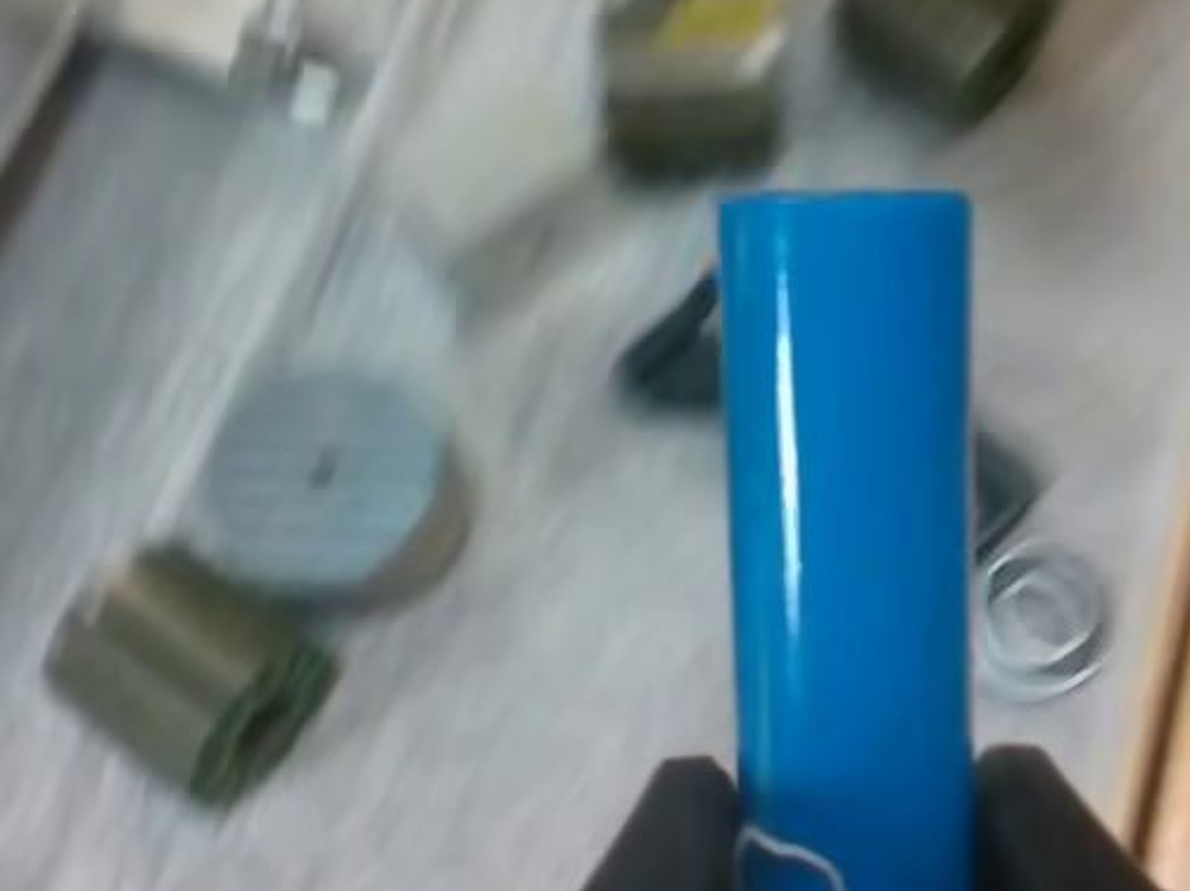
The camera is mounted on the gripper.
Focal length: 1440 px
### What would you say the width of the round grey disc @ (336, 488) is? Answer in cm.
around 5.0 centimeters

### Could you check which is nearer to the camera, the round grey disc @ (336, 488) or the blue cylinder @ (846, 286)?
the blue cylinder

